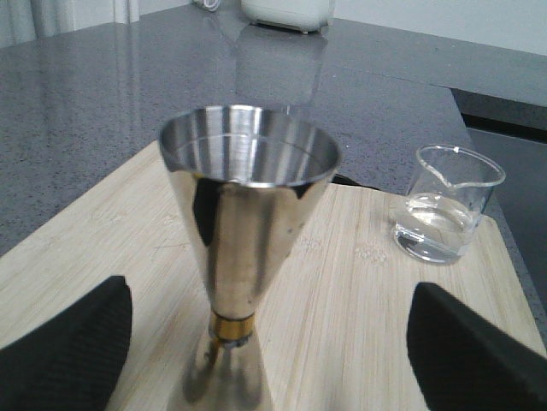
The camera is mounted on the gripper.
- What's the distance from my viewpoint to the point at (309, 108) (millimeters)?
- ~523 millimetres
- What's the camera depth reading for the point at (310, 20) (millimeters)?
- ~891 millimetres
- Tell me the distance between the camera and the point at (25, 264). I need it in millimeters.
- ~208 millimetres
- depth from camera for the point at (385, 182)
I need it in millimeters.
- ~381 millimetres
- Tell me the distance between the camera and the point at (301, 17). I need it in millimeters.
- ~886 millimetres
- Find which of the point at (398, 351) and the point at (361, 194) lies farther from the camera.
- the point at (361, 194)
